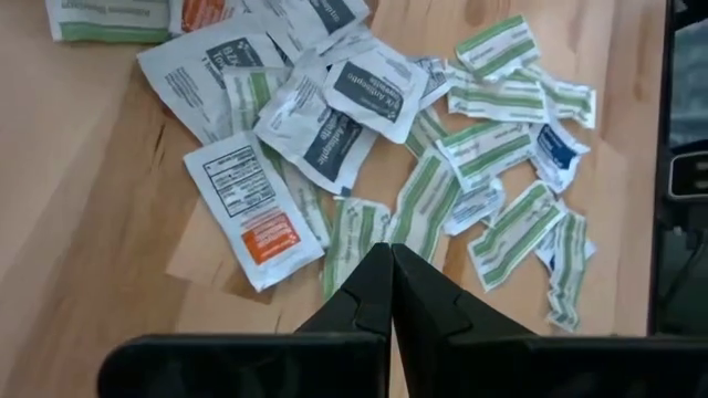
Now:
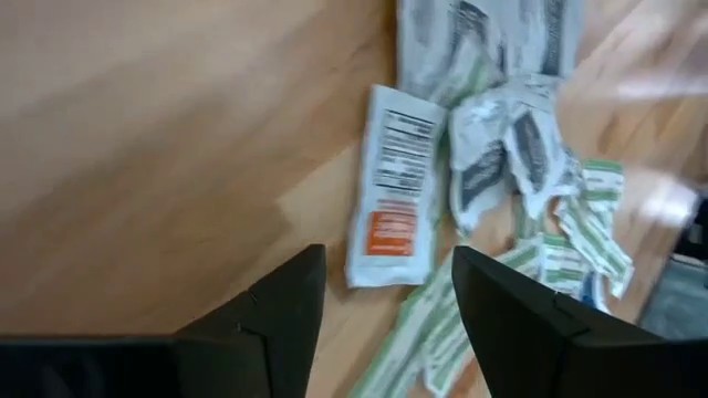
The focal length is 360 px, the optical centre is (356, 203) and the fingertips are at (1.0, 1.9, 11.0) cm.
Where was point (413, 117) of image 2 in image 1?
[228, 154]
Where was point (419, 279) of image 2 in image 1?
[320, 251]
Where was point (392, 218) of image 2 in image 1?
[263, 228]
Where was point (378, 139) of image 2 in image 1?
[211, 187]
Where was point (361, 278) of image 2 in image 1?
[267, 280]
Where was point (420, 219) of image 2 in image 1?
[289, 212]
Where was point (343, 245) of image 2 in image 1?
[239, 268]
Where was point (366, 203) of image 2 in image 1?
[232, 233]
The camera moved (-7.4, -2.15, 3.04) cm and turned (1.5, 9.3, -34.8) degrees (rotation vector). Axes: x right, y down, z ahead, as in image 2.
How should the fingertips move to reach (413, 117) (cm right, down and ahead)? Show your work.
Match in image 1: (228, 154)
Lens distortion: small
Corrected for the turn = (228, 154) rotated by (-1.5, -9.3, 34.8) degrees = (215, 74)
Parallax in x = 215 - 413 = -198 px
Pixels from centre = 215 - 356 = -141 px
Depth = (focal length × move right - pixels from centre × move ahead) / parallax = (360 × (-7.4) - (-141) × 3.04) / (-198) = (-2664 - (-428.64)) / (-198) = -2235.36 / (-198) = 11.3 cm
Right of the camera = (x - centre x) × depth / focal length = (413 - 356) × 11.3 / 360 = 1.8 cm
Down from the camera = (y - centre y) × depth / focal length = (117 - 203) × 11.3 / 360 = -2.7 cm
Offset = (right, down, depth) - fingertips = (1.8, -2.7, 11.3) - (1.0, 1.9, 11.0) = (0.8, -4.6, 0.3) cm
If I closed now, would that point be between the fingertips? no
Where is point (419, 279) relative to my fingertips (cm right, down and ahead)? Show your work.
Match in image 1: (320, 251)
Lens distortion: small
Corrected for the turn = (320, 251) rotated by (-1.5, -9.3, 34.8) degrees = (238, 214)
Parallax in x = 238 - 419 = -181 px
Pixels from centre = 238 - 356 = -118 px
Depth = (focal length × move right - pixels from centre × move ahead) / parallax = (360 × (-7.4) - (-118) × 3.04) / (-181) = (-2664 - (-358.72)) / (-181) = -2305.28 / (-181) = 12.7 cm
Right of the camera = (x - centre x) × depth / focal length = (419 - 356) × 12.7 / 360 = 2.2 cm
Down from the camera = (y - centre y) × depth / focal length = (279 - 203) × 12.7 / 360 = 2.7 cm
Offset = (right, down, depth) - fingertips = (2.2, 2.7, 12.7) - (1.0, 1.9, 11.0) = (1.2, 0.8, 1.7) cm
If I closed now, would that point be between the fingertips? maybe
